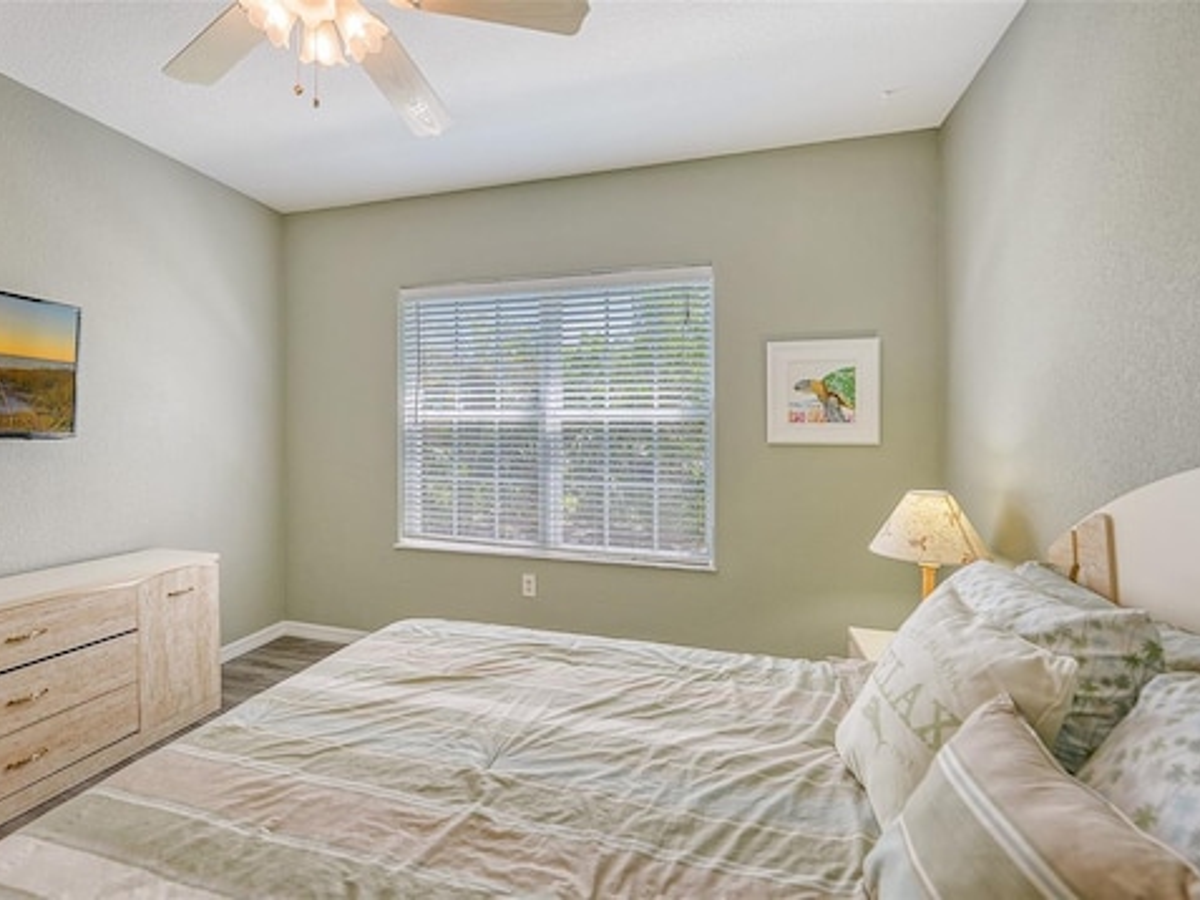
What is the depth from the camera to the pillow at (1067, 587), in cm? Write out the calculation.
Edge pixels: (1016, 566), (1118, 606)
Physical size parallel to the image plane ≈ 25.2 cm
Size in pixels = sqrt((1118 - 1016)^2 + (606 - 566)^2) = 110 px
Focal length ≈ 630 px
Distance from the camera = focal length * physical size / size in pixels = 630 * 25.2 / 110 = 144.3 cm
